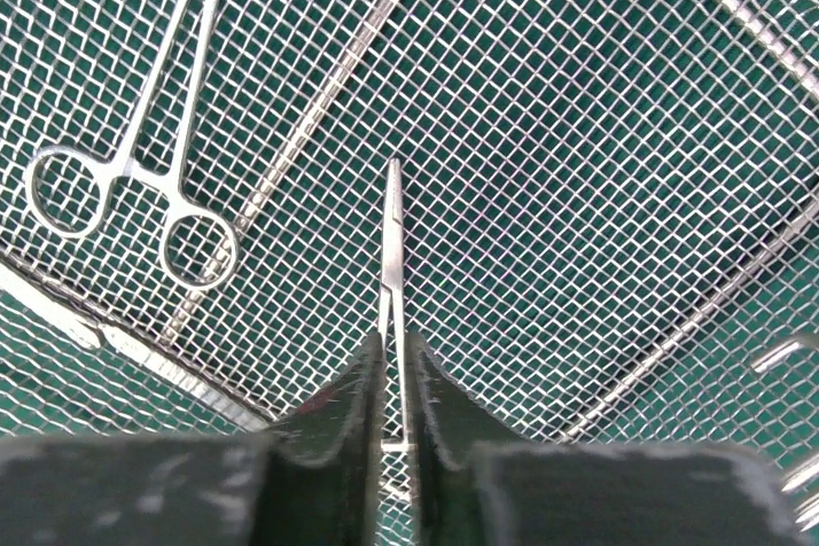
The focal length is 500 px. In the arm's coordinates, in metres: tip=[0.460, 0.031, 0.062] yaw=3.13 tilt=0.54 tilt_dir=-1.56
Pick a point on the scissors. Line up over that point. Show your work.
Scissors: at (123, 166)
Going straight down, the gripper lands at: (397, 307)
Gap right in the picture ≈ -0.089 m
Gap up in the picture ≈ 0.048 m
Picture right, in the arm's axes = (cos(yaw), sin(yaw)) = (cos(3.13), sin(3.13)) = (-1.000, 0.012)
Picture up, in the arm's axes = (-sin(yaw), cos(yaw)) = (-0.012, -1.000)
Move = gap right * picture right + gap up * picture up = -0.089 * (-1.000, 0.012) + 0.048 * (-0.012, -1.000) = (0.088, -0.049) m
Target = tip + move = (0.460, 0.031) + (0.088, -0.049) = (0.548, -0.018) m
Distance to move = sqrt(0.088^2 + (-0.049)^2) = 0.101 m
Already lined up (within 0.02 m)? 0.101 >= 0.02, so no
